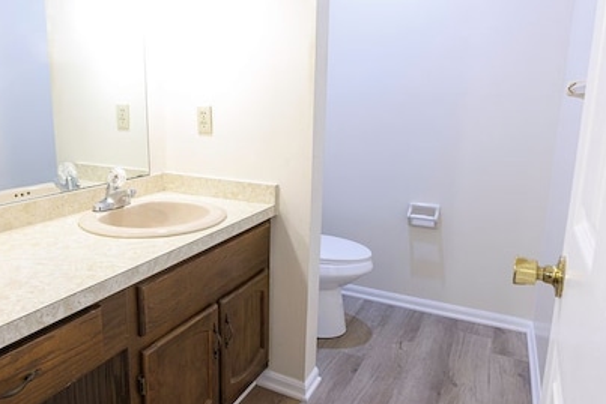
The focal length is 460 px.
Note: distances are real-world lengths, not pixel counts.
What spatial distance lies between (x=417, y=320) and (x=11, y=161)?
2107 mm

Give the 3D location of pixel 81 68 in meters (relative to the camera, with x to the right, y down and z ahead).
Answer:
(-0.80, -0.48, 1.68)

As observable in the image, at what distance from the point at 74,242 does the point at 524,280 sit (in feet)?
3.81

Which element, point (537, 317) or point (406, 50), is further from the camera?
point (406, 50)

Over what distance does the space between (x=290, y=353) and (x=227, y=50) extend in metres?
1.25

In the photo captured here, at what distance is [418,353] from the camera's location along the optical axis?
2281mm

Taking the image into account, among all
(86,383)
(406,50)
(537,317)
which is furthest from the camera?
(406,50)

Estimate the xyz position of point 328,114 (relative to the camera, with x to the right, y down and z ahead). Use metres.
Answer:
(0.15, -0.51, 2.75)

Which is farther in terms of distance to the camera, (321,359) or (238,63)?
(321,359)

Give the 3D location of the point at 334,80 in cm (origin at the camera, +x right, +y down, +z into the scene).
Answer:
(18, -70, 270)

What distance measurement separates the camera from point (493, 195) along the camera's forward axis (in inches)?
96.0

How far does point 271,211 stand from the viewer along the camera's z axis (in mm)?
1778

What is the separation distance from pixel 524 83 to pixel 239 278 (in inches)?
66.1

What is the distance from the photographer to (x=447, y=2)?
2378mm

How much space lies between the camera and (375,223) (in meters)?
2.76

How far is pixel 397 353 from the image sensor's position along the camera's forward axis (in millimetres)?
2279

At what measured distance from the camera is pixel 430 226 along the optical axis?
259 centimetres

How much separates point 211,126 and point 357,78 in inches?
43.6

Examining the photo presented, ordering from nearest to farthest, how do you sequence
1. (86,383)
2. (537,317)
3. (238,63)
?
(86,383)
(238,63)
(537,317)

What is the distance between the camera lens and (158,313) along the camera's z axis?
4.20ft

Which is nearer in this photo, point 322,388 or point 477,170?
point 322,388

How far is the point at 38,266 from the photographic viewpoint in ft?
3.70

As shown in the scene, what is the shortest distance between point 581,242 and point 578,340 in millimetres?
151
